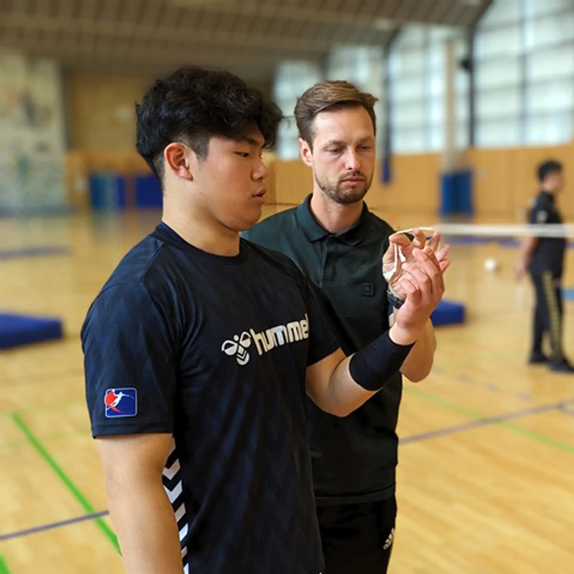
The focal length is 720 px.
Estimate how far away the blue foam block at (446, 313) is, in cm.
734.4
